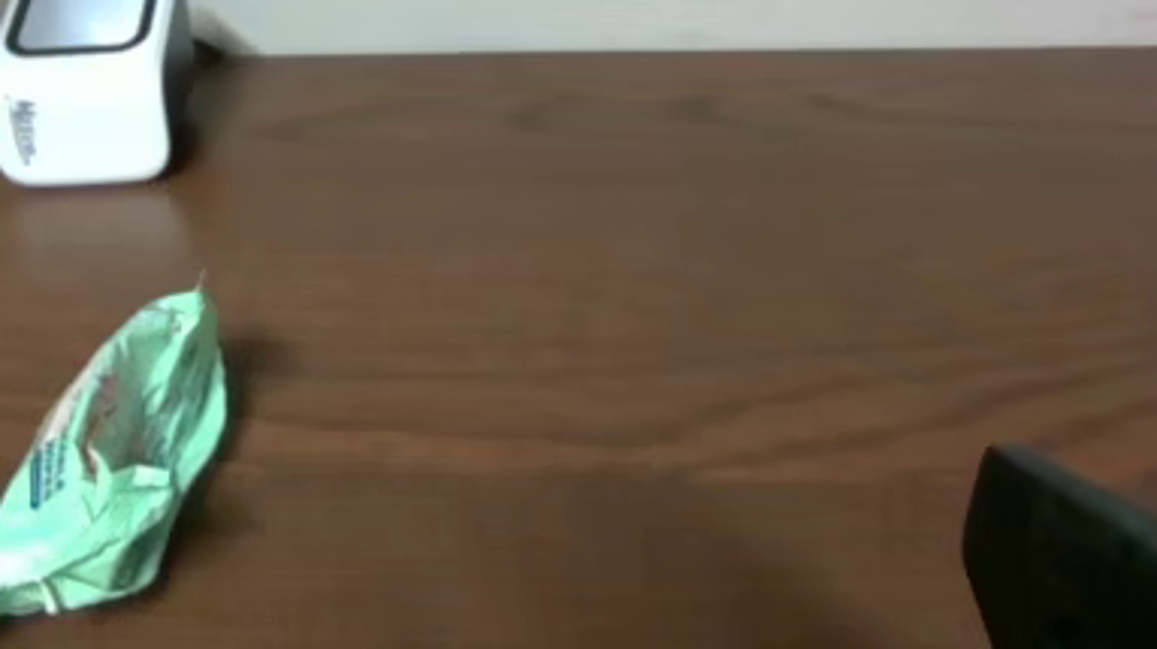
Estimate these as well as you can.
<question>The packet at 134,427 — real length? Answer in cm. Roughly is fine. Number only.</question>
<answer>10</answer>
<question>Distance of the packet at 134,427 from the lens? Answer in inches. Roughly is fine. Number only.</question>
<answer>11</answer>
